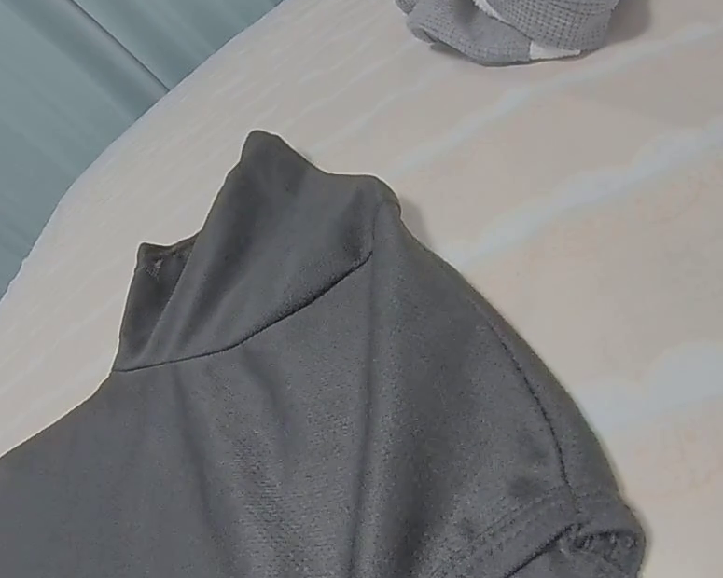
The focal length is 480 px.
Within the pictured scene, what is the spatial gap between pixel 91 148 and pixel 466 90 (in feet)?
5.657

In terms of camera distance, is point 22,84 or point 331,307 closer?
point 331,307

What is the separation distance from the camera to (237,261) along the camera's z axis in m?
0.248

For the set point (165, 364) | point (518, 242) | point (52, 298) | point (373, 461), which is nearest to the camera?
point (373, 461)

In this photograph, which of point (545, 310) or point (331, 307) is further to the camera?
point (331, 307)

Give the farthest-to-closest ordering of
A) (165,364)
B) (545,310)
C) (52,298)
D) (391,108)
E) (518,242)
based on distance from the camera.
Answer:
(52,298) → (391,108) → (165,364) → (518,242) → (545,310)

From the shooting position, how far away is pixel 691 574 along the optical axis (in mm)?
78

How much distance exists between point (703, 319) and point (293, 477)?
122 millimetres

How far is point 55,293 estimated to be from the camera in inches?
21.28

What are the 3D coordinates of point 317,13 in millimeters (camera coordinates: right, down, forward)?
(-45, -375, 652)

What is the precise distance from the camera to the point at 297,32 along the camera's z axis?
0.640m

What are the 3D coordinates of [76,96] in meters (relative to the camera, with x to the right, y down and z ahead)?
(-0.889, -0.699, 1.469)

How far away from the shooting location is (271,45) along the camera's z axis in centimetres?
68.8

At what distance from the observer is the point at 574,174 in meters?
0.173

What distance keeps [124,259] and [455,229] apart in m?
0.335

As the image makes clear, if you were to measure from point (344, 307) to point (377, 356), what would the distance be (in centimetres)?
4.0

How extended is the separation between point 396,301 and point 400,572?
3.20 inches

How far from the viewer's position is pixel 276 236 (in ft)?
0.800

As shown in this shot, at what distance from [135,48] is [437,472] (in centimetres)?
164.2

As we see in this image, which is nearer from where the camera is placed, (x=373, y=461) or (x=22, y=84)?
(x=373, y=461)

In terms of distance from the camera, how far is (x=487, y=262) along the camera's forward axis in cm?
16.6

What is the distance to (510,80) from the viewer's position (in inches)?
9.39

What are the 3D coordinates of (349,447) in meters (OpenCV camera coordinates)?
(-0.003, 0.045, 0.134)
